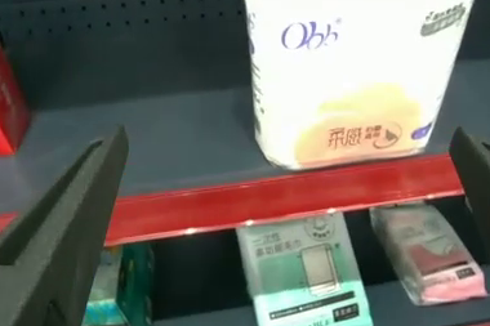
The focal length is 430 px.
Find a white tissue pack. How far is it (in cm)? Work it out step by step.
Location: (356, 40)
Edges: (249, 43), (460, 43)
Span in pixels = 460 - 249 = 211 px
Physical span ≈ 15.5 cm
Distance from the camera = focal length · physical span / span in pixels = 430 · 15.5 / 211 = 31.6 cm
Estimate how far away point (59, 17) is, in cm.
50.9
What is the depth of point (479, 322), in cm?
65.7
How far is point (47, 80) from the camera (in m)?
0.461
